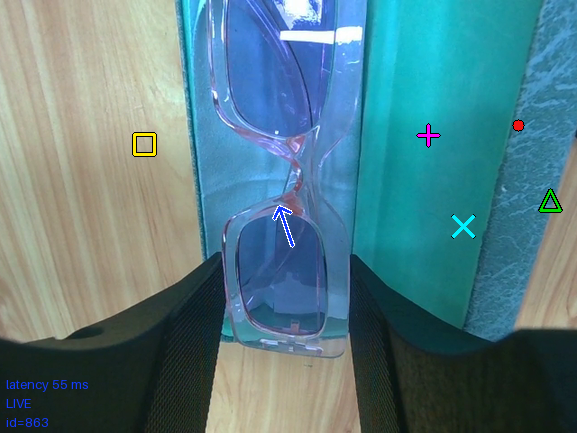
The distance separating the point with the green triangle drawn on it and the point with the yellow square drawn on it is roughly 14.1 cm.
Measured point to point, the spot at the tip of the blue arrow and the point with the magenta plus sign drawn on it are 5.1 cm apart.
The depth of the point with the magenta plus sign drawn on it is 10.2 cm.
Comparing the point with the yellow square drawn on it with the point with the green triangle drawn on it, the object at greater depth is the point with the yellow square drawn on it.
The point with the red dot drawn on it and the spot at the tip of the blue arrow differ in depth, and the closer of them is the point with the red dot drawn on it.
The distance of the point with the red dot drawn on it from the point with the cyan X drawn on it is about 2.6 cm.
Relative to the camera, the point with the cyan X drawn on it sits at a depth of 8.9 cm.
